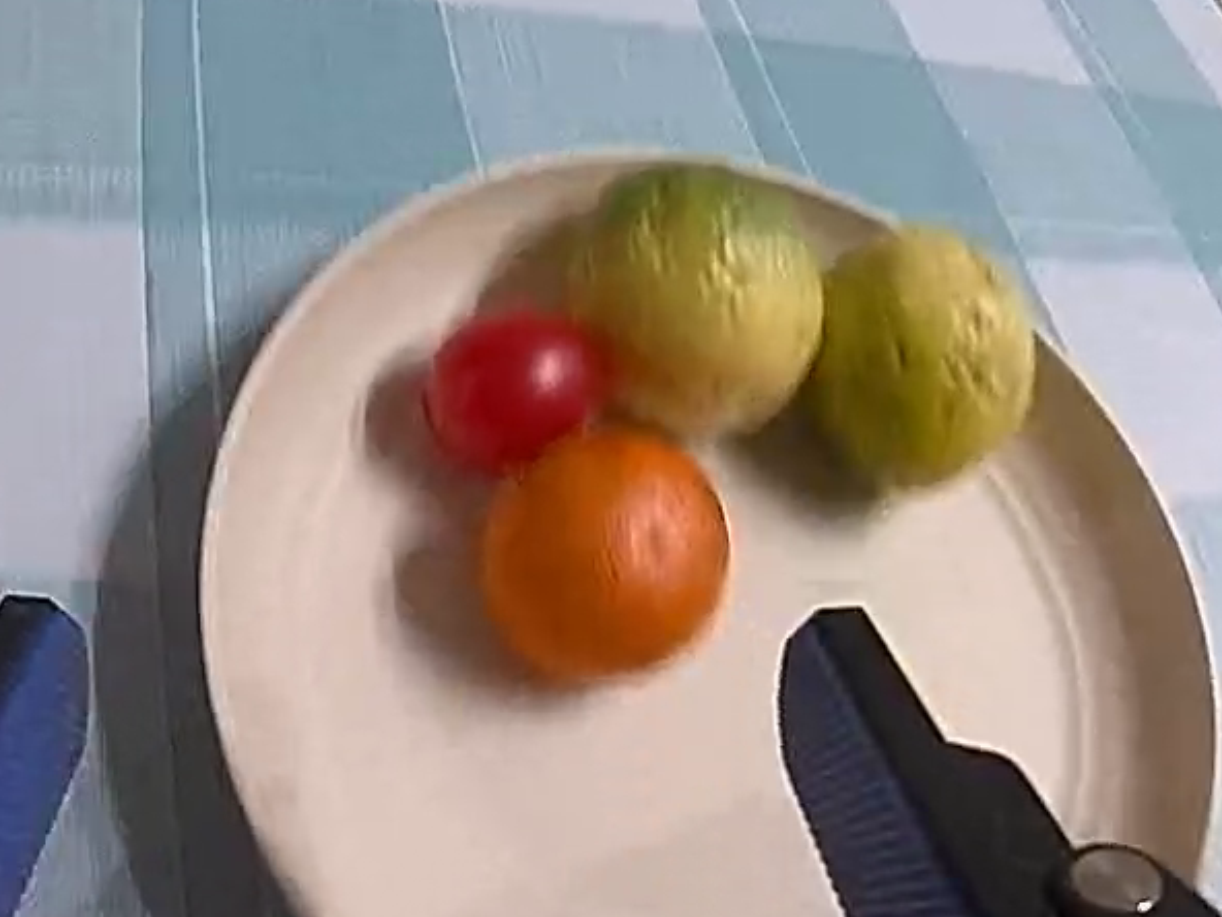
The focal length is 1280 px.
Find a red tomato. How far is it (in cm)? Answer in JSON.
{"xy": [519, 378], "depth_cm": 21.1}
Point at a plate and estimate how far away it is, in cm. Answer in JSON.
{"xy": [574, 901], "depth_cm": 18.6}
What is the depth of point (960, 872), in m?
0.077
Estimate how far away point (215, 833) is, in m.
0.183
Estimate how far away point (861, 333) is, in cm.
22.7
